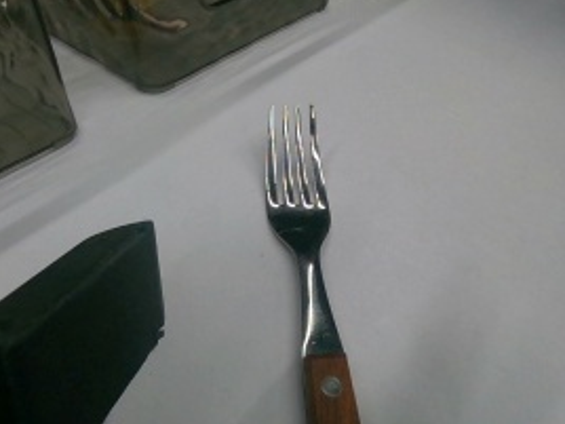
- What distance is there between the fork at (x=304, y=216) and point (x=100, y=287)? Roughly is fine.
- 0.11 meters
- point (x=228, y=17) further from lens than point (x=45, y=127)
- yes
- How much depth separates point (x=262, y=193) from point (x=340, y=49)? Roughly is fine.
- 0.08 meters
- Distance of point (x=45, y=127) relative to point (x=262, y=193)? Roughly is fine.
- 0.09 meters
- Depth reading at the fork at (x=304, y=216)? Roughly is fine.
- 0.18 meters
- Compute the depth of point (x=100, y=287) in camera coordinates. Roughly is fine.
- 0.07 meters
